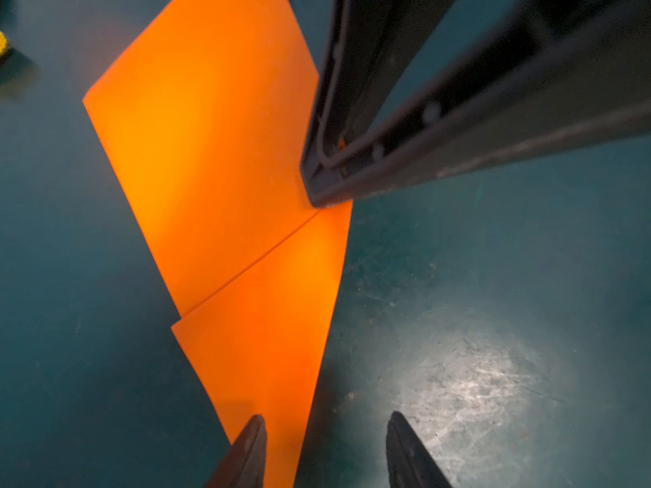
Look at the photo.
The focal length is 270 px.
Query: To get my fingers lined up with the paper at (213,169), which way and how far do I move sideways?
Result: 59 mm left
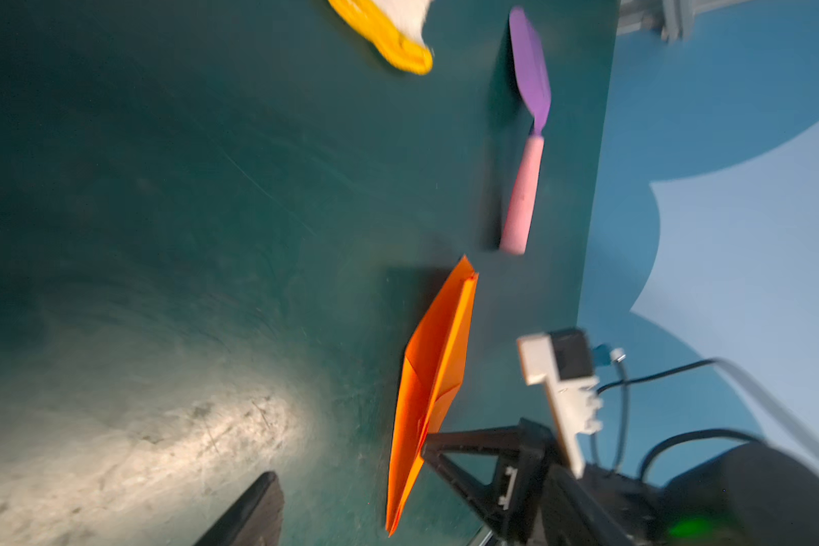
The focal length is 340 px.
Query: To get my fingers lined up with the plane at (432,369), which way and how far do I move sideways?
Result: 17 mm right
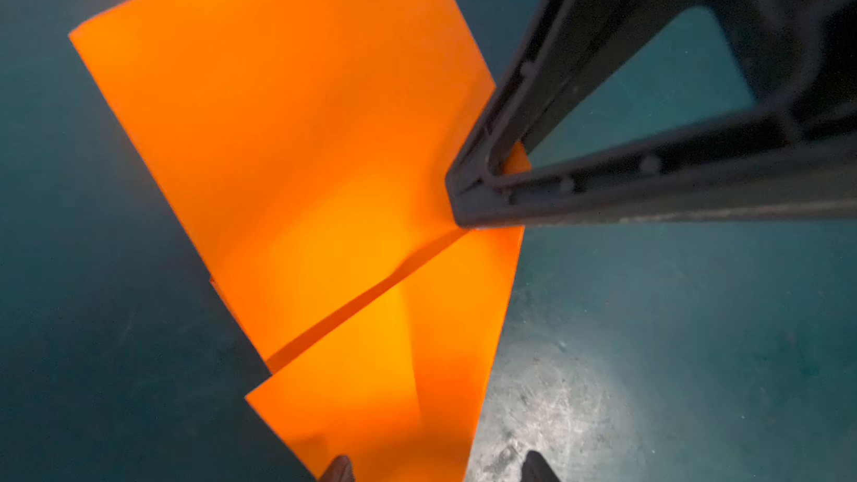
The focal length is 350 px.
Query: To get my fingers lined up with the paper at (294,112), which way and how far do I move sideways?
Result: 48 mm left
